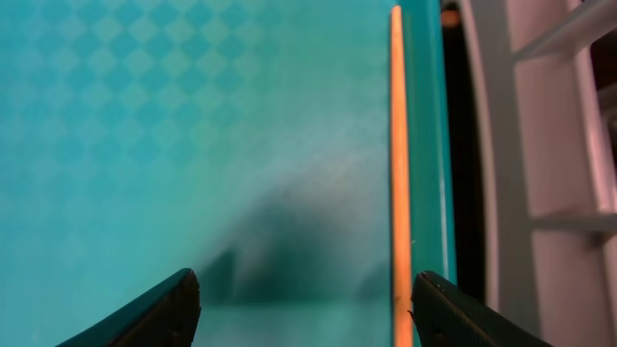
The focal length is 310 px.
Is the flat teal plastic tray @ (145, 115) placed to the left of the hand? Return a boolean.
True
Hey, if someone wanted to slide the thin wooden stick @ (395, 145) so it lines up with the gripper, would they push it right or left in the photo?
left
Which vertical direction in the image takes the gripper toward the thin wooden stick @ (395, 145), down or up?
up
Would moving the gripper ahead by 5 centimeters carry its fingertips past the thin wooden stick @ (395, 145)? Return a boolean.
False
